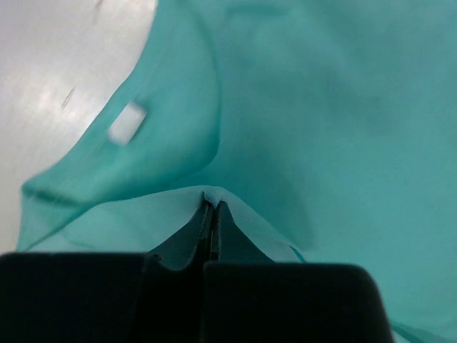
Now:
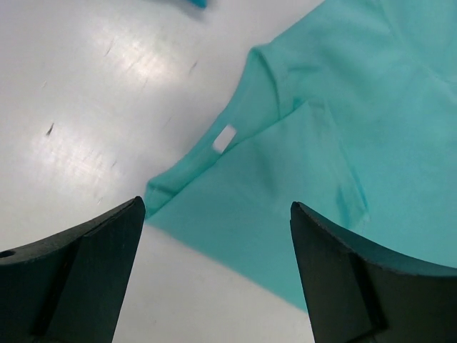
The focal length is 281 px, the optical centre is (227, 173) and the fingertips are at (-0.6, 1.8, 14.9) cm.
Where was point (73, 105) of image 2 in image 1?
out of view
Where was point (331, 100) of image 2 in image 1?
[303, 64]
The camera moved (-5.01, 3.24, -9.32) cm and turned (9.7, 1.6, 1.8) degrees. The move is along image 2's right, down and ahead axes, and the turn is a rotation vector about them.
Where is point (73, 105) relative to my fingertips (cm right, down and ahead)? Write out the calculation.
In image 1: out of view, so can't triangulate
Depth by eye ≈ 25.4 cm
Right of the camera ≈ -14.1 cm
Down from the camera ≈ -6.2 cm
From the fingertips = (right, down, depth) - fingertips = (-14.1, -6.2, 25.4) - (-0.6, 1.8, 14.9) = (-13.5, -8.0, 10.5) cm
Between the fingers? no
